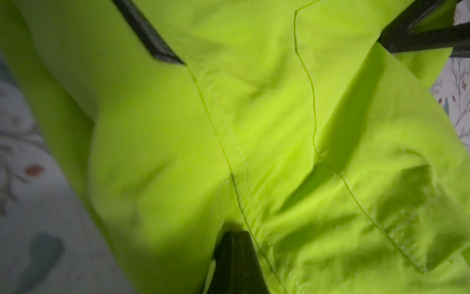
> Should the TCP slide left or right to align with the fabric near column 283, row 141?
right
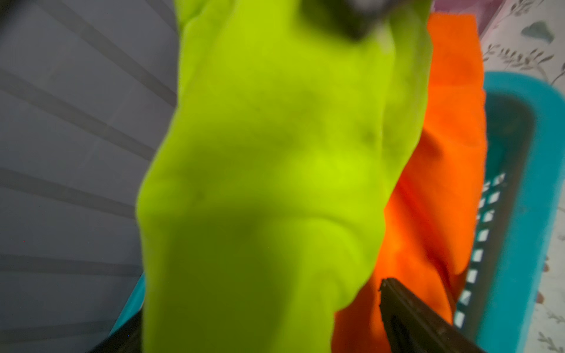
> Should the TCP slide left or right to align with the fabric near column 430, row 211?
right
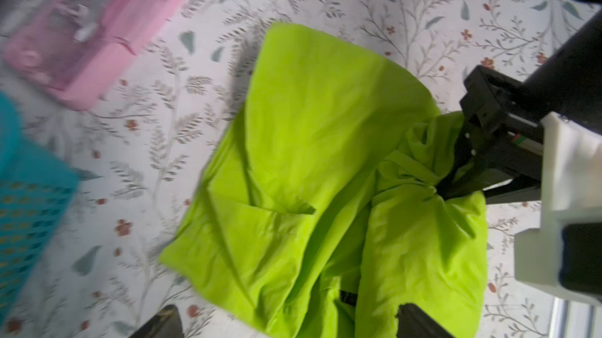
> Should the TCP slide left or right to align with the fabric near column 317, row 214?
right
